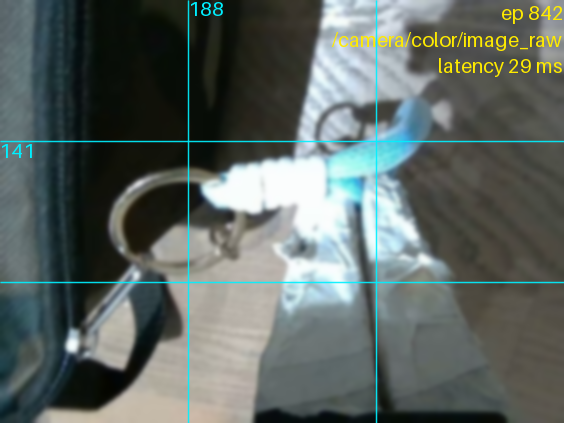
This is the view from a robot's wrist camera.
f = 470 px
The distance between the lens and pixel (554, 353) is 11 in.
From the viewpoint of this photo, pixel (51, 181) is 4 in away.
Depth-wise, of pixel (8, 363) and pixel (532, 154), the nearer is pixel (8, 363).
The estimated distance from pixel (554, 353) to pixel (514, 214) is 4 in.
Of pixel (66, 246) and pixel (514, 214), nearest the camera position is pixel (66, 246).
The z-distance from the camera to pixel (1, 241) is 5 in.
